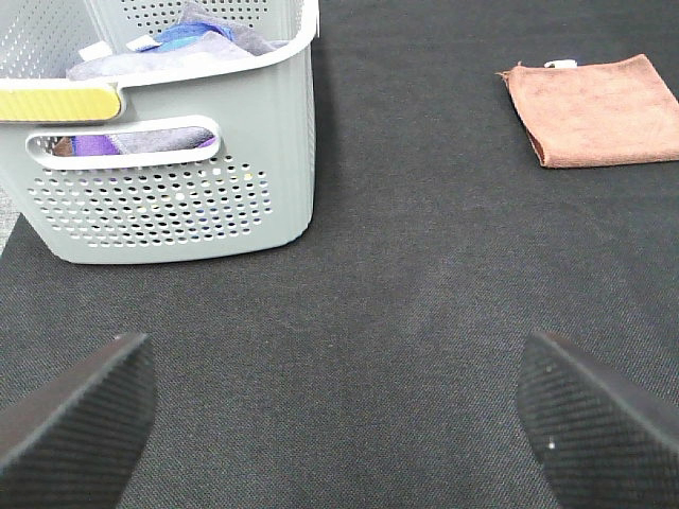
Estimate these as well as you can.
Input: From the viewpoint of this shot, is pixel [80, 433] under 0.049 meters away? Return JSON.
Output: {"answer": false}
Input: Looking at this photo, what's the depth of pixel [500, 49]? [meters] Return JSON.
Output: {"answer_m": 0.629}
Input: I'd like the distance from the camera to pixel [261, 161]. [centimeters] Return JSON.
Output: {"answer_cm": 35.5}
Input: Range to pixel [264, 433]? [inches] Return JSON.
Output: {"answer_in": 13.6}
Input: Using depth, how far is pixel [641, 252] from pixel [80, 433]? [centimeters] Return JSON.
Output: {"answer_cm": 44.9}
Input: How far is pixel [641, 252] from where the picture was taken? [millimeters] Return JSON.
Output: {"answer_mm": 430}
